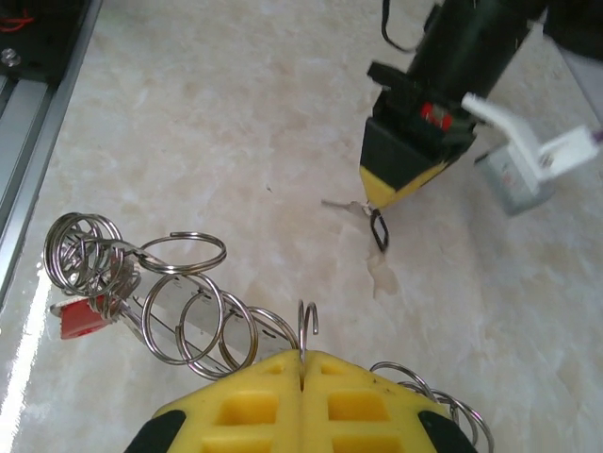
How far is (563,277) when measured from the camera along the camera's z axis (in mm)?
391

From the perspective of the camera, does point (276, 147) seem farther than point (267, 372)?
Yes

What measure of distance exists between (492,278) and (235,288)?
250 millimetres

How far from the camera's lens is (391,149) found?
0.848ft

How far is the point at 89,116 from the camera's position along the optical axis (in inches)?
12.44

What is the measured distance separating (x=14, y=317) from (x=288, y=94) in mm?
310

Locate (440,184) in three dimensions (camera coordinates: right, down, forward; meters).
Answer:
(0.151, -0.050, 0.402)

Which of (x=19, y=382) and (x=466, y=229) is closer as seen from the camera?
(x=19, y=382)

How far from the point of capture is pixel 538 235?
41.0 centimetres

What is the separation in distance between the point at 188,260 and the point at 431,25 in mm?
235

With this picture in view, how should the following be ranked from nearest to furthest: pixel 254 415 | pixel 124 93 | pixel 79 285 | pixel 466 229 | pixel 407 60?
pixel 254 415, pixel 79 285, pixel 124 93, pixel 466 229, pixel 407 60

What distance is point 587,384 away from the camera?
0.336 meters

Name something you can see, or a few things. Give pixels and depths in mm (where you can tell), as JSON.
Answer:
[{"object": "keyring", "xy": [304, 327]}, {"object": "key", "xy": [348, 207], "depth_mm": 351}, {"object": "red tag", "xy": [80, 319]}]

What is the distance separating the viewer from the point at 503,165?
0.720 feet

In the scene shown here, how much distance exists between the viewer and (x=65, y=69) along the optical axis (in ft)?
1.091

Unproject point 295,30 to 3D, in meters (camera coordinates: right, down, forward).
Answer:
(-0.008, -0.247, 0.456)

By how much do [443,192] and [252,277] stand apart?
0.760 feet

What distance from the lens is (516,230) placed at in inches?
15.87
